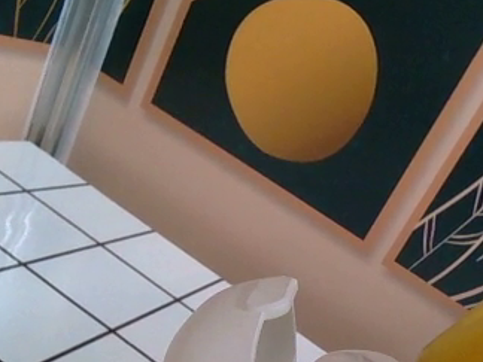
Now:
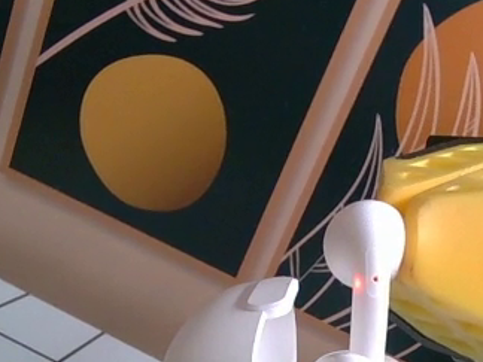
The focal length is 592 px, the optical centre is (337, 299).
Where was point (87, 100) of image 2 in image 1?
[236, 39]
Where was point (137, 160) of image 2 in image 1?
[279, 105]
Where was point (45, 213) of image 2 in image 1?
[179, 153]
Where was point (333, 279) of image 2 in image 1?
[469, 253]
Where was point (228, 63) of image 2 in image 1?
[389, 8]
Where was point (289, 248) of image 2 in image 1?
[426, 214]
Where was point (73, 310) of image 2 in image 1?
[193, 255]
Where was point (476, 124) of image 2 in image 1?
out of view
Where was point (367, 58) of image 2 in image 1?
out of view
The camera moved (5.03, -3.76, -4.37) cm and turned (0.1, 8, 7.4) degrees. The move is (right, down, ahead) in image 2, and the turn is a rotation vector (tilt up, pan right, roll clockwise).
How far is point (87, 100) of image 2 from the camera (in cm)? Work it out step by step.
In image 1: (236, 39)
Lens distortion: small
With the camera's turn undone = (236, 39) rotated by (-0.1, -8, -7.4) degrees = (114, 51)
Shift in y = 51 − 100 = -49 px
Pixels from centre = 51 − 299 = -248 px
Depth = (focal length × move down − pixels from centre × move ahead) ÷ shift = (592 × (-3.76) − (-248) × (-4.37)) ÷ (-49) = (-2225.92 − 1083.76) ÷ (-49) = -3309.68 ÷ (-49) = 67.5 cm
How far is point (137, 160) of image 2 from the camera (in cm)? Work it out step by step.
In image 1: (279, 105)
Lens distortion: small
With the camera's turn undone = (279, 105) rotated by (-0.1, -8, -7.4) degrees = (169, 116)
Shift in y = 116 − 160 = -44 px
Pixels from centre = 116 − 299 = -183 px
Depth = (focal length × move down − pixels from centre × move ahead) ÷ shift = (592 × (-3.76) − (-183) × (-4.37)) ÷ (-44) = (-2225.92 − 799.71) ÷ (-44) = -3025.63 ÷ (-44) = 68.8 cm
